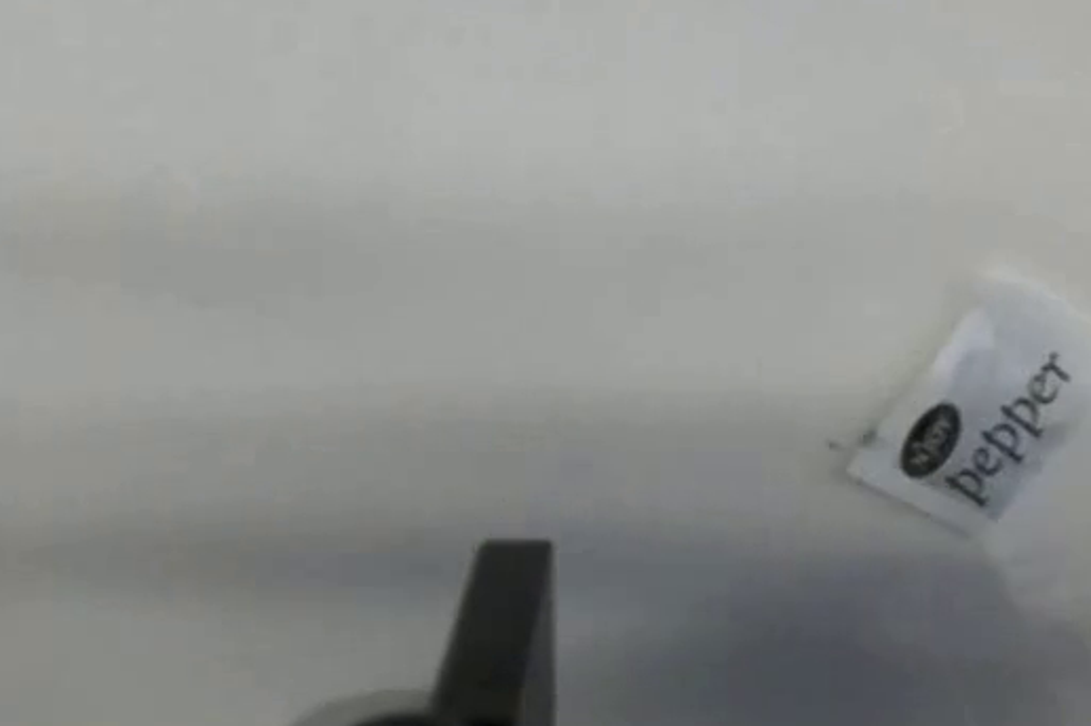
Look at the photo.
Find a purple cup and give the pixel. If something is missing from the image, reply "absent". absent
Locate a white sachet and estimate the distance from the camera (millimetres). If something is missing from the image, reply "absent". (1001, 406), 225 millimetres
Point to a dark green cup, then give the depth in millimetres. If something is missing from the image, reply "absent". absent
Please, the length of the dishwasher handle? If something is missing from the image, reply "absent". absent
